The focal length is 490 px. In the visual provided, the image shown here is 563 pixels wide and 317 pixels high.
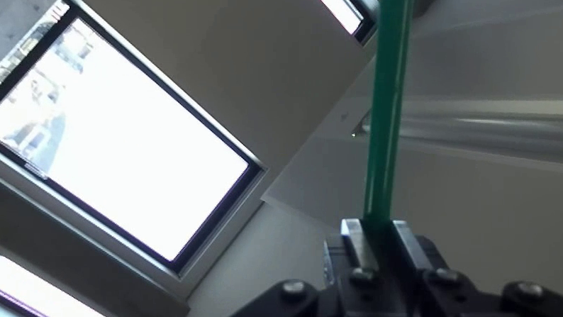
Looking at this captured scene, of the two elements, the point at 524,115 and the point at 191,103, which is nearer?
the point at 524,115

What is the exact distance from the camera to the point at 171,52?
10.567ft

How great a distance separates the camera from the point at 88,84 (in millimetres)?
3225

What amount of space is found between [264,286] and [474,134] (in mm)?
1539

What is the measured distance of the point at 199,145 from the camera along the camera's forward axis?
11.562 ft

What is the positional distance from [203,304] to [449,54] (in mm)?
2109

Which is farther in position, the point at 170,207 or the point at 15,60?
the point at 170,207

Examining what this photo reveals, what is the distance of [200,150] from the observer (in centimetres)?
353.2

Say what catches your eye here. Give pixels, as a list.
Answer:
- hanger (393,81)

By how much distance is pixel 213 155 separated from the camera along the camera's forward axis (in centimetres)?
357.1

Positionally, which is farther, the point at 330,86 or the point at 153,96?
the point at 330,86

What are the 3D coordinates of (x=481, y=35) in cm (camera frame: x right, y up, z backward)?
(80.6, 49.6, -200.5)

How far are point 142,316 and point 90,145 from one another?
118.7 cm

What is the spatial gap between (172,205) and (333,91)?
4.777 feet

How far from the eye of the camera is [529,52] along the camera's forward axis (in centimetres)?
168.1

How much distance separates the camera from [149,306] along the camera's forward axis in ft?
10.29

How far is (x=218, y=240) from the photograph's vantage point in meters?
3.47

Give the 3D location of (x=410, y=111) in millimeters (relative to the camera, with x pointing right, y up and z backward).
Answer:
(518, 186, -1973)
